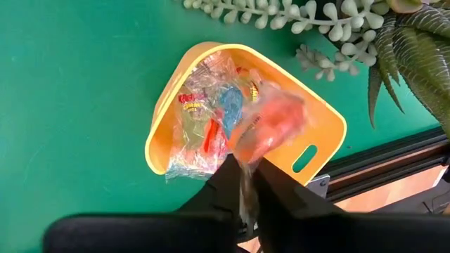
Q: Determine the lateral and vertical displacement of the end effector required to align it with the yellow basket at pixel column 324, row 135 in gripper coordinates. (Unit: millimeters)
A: right 80 mm, then down 25 mm
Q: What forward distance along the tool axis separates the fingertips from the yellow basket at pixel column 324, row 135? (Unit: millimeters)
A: 93 mm
